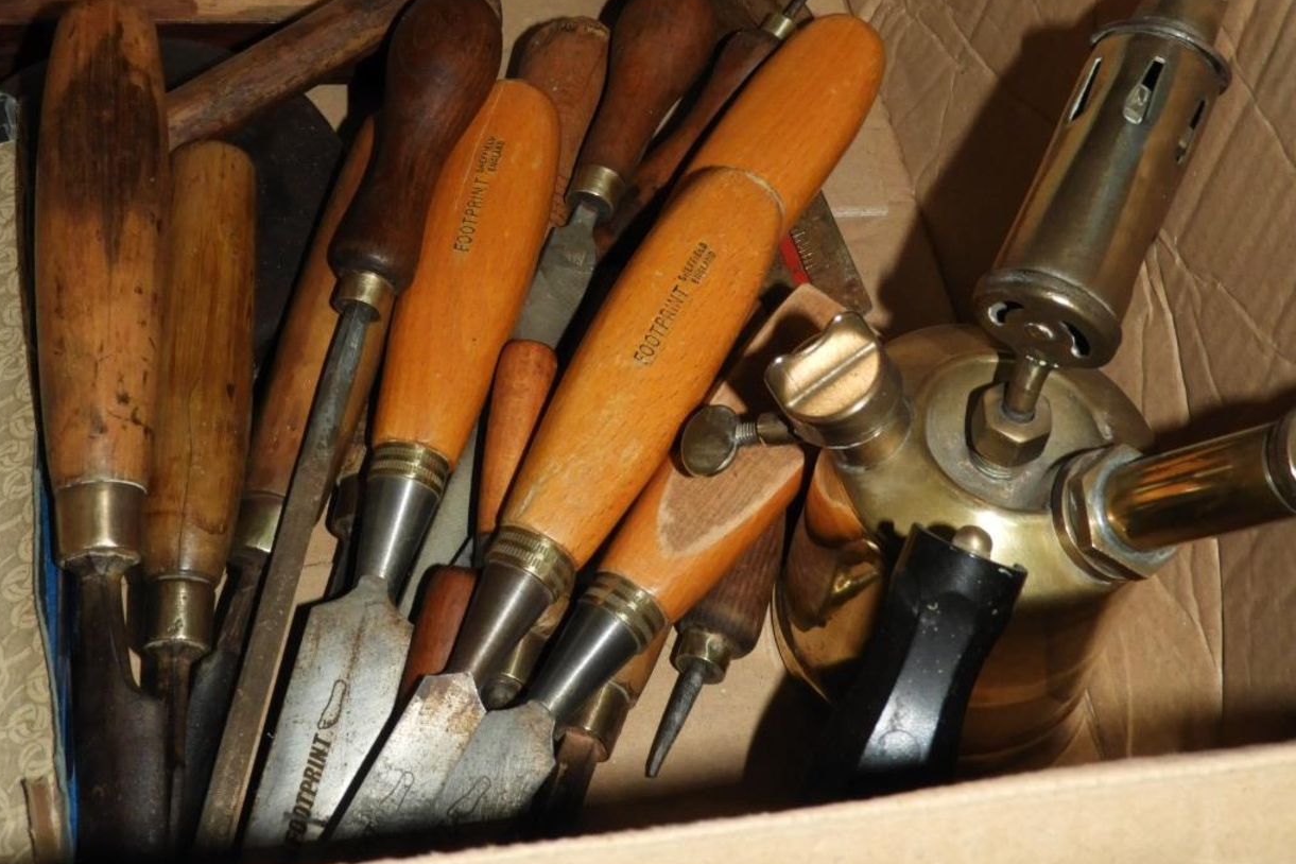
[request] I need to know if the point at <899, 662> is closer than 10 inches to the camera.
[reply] Nope
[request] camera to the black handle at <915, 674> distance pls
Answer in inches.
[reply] ~26.7 inches
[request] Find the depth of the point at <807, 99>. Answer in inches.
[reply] ~31.6 inches
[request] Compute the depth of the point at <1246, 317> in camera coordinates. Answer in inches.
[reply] ~30.1 inches
